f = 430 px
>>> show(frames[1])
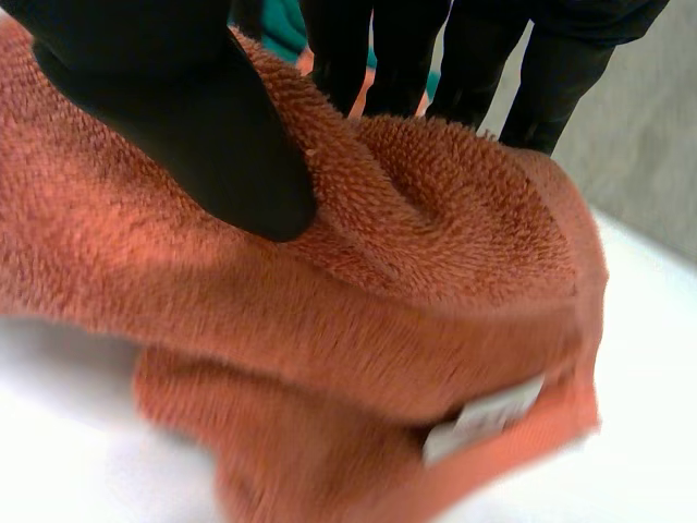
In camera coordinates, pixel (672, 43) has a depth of 532 millimeters.
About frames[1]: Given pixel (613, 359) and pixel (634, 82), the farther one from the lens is pixel (634, 82).
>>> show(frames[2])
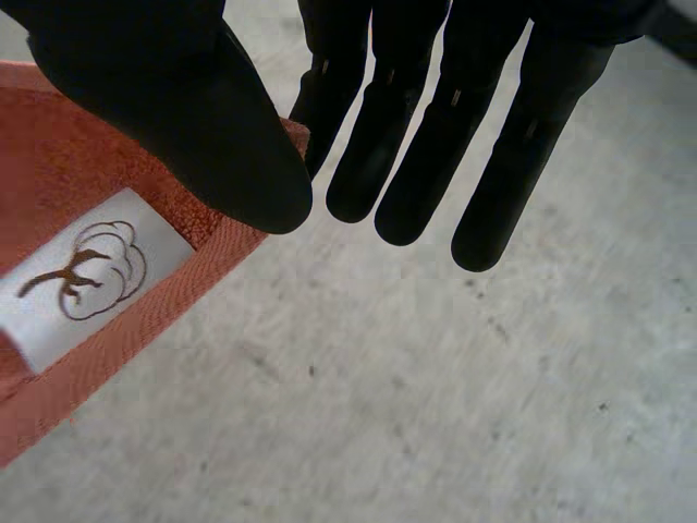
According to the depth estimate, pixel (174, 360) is 481 millimeters from the camera.
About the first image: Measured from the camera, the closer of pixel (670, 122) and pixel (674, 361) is pixel (674, 361).
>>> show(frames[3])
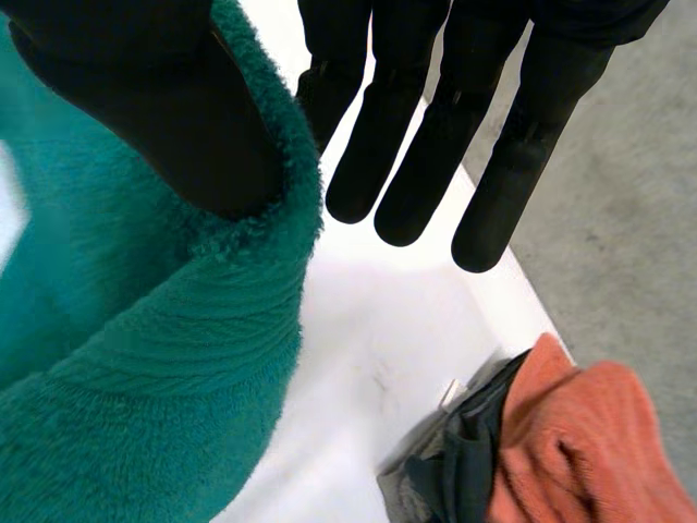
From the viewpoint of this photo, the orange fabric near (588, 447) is 231 millimeters away.
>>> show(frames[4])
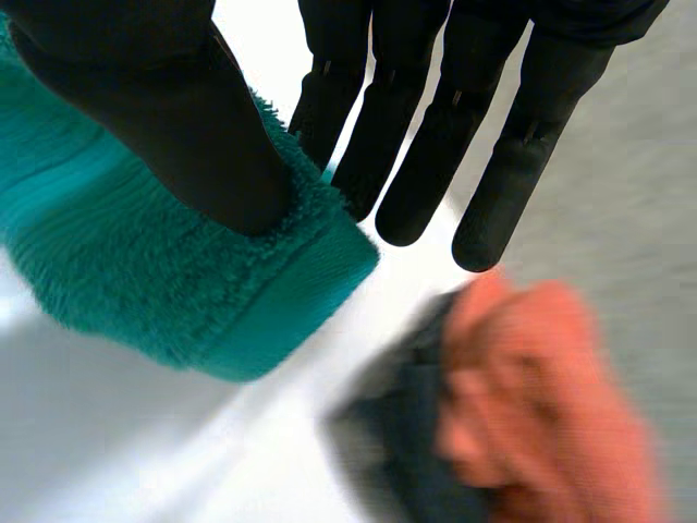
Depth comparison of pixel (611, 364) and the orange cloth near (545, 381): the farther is pixel (611, 364).
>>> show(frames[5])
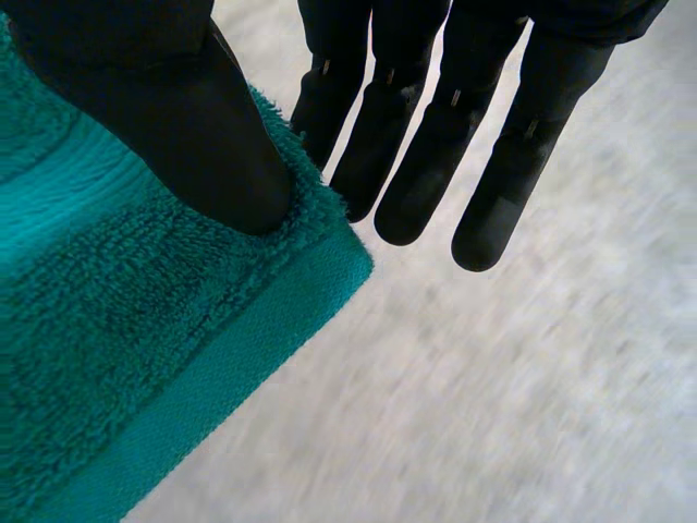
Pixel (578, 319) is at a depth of 609 millimeters.
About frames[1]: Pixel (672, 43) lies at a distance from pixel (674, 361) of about 427 millimeters.
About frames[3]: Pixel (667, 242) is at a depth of 530 millimeters.
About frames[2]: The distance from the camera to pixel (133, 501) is 417 millimeters.
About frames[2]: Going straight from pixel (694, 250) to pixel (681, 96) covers 424 millimeters.
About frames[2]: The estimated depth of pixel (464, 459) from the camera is 515 millimeters.
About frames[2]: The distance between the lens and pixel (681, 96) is 966 millimeters.
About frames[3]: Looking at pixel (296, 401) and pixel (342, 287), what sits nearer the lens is pixel (296, 401).
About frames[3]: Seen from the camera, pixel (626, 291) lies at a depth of 571 millimeters.
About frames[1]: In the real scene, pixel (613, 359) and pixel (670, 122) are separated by 407 millimeters, point to point.
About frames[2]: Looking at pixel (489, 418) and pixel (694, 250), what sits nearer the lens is pixel (489, 418).
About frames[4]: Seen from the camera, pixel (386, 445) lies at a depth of 247 millimeters.
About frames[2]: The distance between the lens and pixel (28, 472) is 407 millimeters.
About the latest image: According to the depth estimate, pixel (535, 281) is 610 millimeters from the camera.
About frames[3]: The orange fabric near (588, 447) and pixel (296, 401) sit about 179 millimeters from each other.
